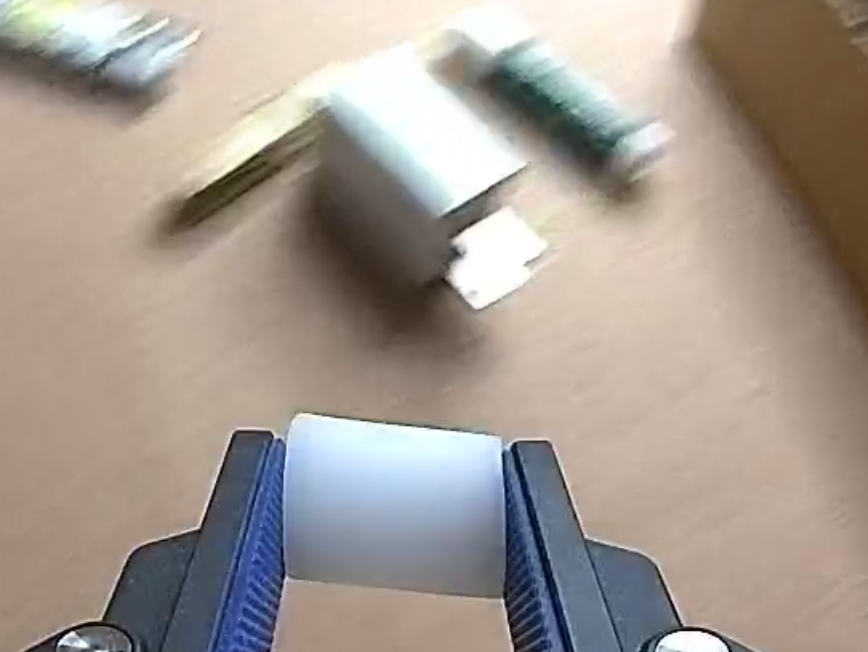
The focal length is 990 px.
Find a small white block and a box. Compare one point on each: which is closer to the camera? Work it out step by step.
Small white block: pixel (388, 508), depth ≈ 11.0 cm
Box: pixel (835, 58), depth ≈ 26.3 cm
Comparison: 11.0 < 26.3
Answer: small white block
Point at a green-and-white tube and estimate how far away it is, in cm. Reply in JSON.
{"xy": [551, 98], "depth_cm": 28.4}
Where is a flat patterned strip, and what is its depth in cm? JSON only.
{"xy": [50, 26], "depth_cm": 26.3}
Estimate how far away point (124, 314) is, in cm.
22.8
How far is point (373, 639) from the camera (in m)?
0.196
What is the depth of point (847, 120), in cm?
26.4
